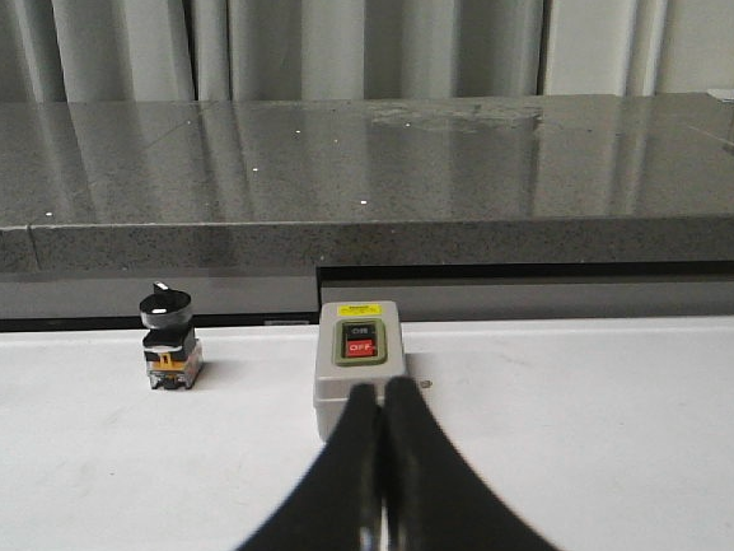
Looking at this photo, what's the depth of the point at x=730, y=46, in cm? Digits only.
101.9

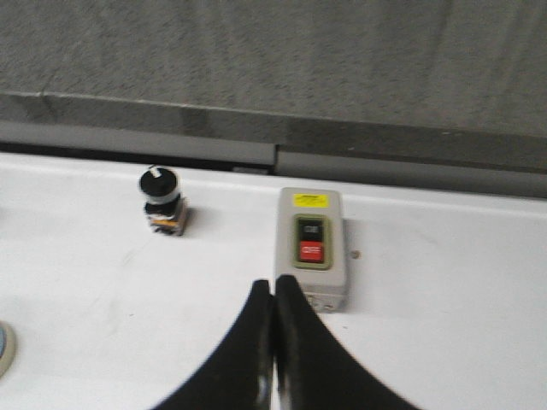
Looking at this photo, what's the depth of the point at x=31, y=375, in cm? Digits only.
33.0

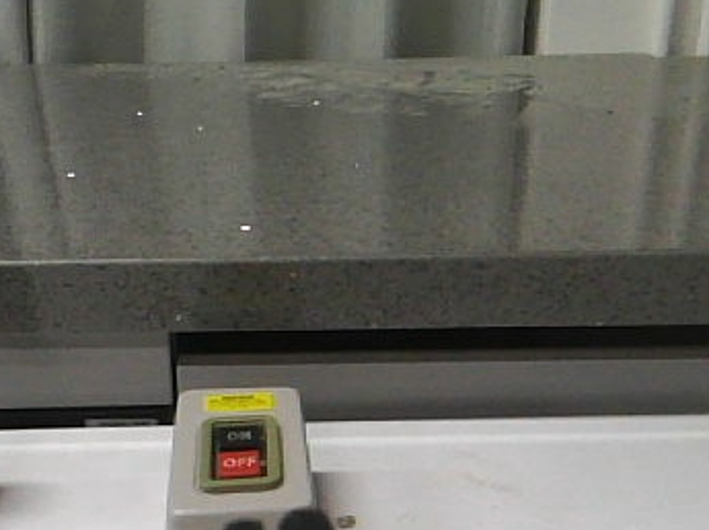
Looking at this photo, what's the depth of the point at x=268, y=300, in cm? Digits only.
50.4

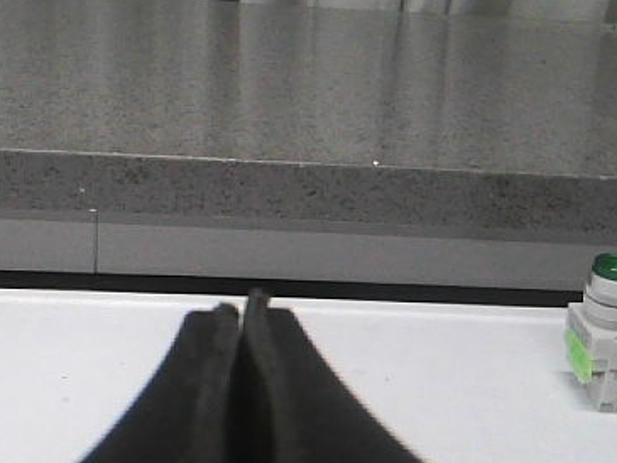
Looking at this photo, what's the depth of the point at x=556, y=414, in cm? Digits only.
47.0

